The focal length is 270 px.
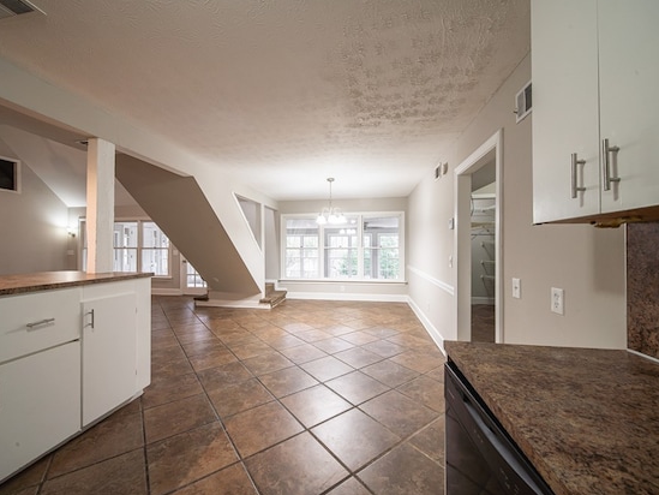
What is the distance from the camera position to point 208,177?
3.61 meters

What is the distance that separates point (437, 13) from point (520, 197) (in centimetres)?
112

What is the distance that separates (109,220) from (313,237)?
4535 mm

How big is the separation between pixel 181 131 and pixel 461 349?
297 centimetres

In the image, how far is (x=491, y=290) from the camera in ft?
18.8

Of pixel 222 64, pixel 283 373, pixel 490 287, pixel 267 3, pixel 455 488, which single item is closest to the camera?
pixel 455 488

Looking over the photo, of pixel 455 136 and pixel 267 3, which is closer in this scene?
pixel 267 3

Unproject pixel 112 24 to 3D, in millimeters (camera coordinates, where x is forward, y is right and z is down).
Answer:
(1377, -1143, -1168)

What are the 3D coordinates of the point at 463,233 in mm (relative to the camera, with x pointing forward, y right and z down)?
(2701, 1333, -137)

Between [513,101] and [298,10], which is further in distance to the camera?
[513,101]

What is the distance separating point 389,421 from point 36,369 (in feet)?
6.95

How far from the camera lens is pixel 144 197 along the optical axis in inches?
144

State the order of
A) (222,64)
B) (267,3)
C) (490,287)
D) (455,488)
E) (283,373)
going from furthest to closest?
(490,287) → (283,373) → (222,64) → (267,3) → (455,488)

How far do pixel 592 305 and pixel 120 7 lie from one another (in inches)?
103

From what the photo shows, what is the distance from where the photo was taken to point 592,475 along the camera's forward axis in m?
0.46

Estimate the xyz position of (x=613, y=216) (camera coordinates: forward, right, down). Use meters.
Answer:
(0.87, 0.90, -0.10)

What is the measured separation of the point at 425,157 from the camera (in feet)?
11.4

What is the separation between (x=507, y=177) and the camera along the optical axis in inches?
71.3

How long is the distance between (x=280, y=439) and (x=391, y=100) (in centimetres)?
253

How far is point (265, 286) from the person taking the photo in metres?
5.69

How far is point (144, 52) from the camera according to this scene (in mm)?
1569

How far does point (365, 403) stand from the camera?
2.08 meters
